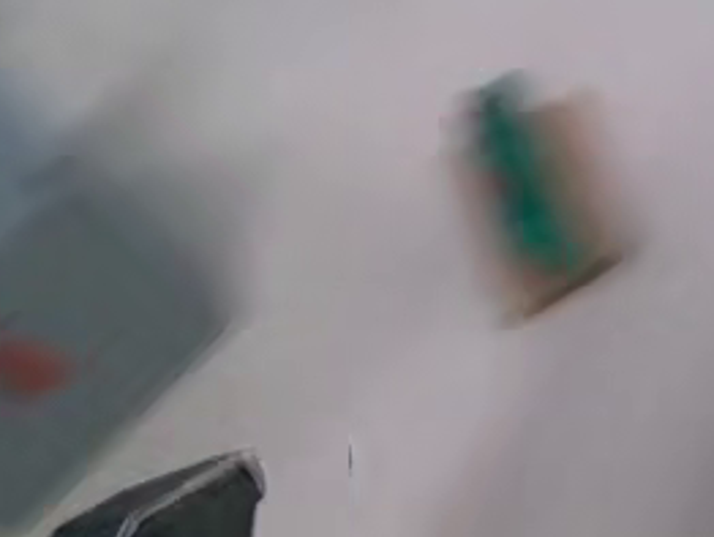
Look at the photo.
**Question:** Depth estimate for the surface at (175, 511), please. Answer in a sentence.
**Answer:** The surface at (175, 511) has a depth from the camera of 8.3 cm.

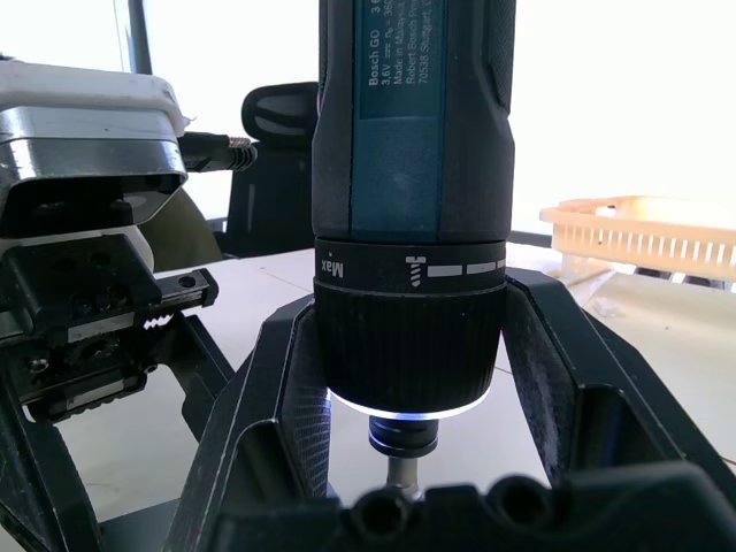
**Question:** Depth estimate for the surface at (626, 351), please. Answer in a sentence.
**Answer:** The surface at (626, 351) has a depth from the camera of 6.5 cm.

